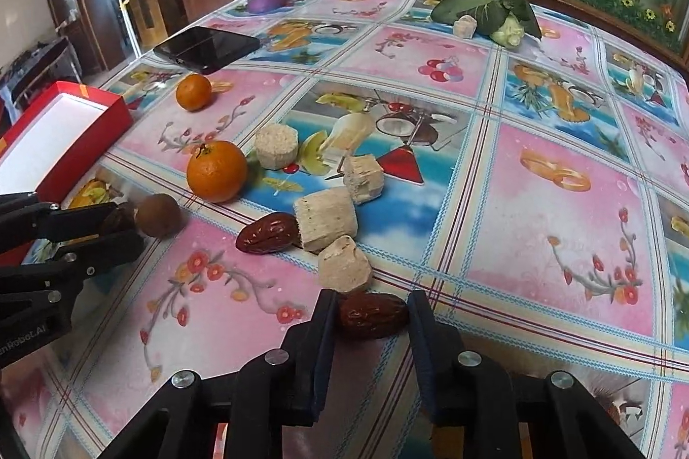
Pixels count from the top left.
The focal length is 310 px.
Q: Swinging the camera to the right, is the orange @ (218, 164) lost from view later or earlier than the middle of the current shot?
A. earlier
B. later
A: A
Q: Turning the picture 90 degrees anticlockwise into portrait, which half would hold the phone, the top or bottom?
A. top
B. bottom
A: B
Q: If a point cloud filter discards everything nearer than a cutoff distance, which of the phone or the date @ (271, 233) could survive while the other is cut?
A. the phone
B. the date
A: A
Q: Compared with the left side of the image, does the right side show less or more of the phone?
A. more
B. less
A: B
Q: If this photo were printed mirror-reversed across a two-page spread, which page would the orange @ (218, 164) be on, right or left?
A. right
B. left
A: A
